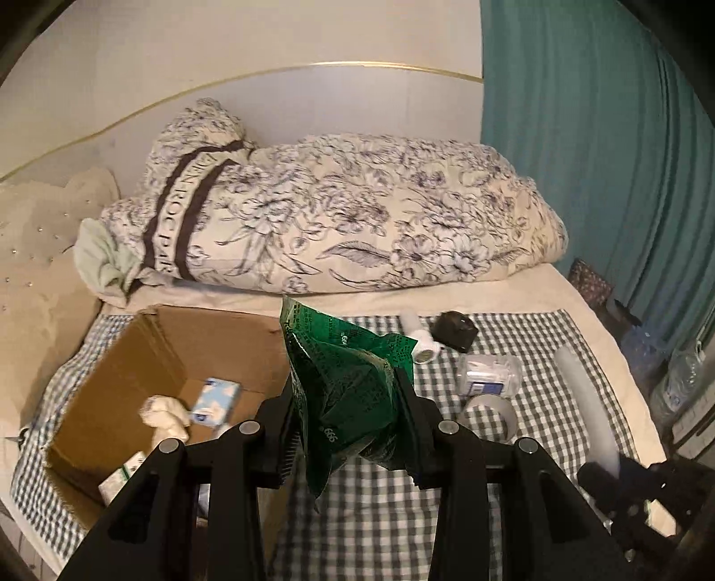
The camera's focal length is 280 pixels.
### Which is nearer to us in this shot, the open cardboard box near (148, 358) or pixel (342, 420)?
Pixel (342, 420)

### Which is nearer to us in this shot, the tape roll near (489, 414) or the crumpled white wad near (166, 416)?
The crumpled white wad

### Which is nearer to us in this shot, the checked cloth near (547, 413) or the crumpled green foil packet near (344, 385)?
The crumpled green foil packet

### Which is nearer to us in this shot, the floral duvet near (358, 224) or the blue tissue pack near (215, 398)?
The blue tissue pack

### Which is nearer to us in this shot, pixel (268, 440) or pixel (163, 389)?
Pixel (268, 440)

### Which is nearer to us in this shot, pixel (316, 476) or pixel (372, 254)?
Pixel (316, 476)

